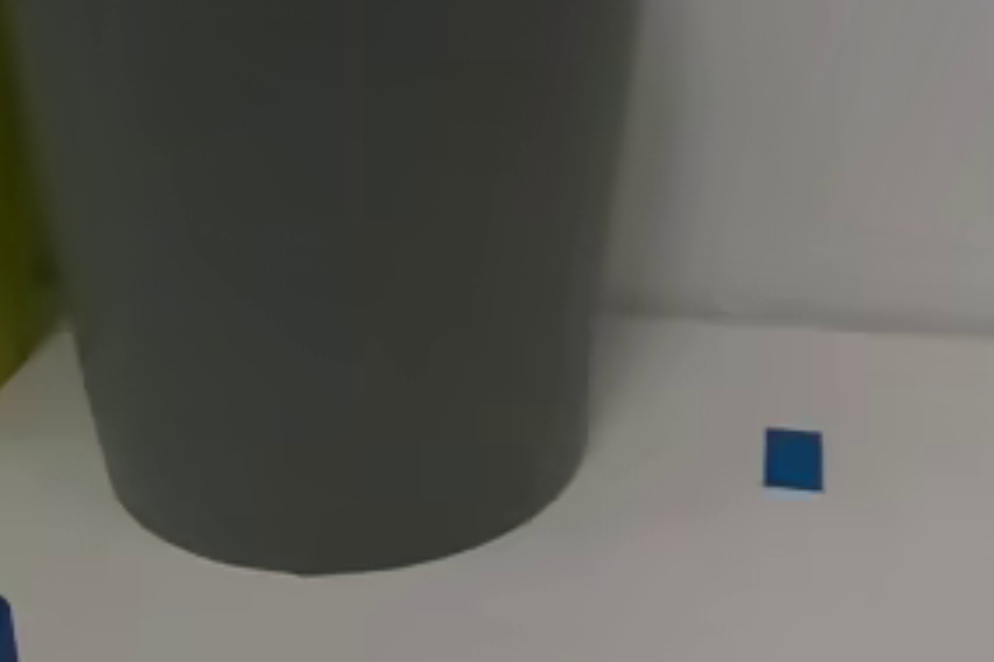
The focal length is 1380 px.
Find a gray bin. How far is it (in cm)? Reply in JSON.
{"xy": [323, 117], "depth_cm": 33.2}
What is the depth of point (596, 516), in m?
0.418
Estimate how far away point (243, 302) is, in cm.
35.5
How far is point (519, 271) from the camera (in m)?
0.373
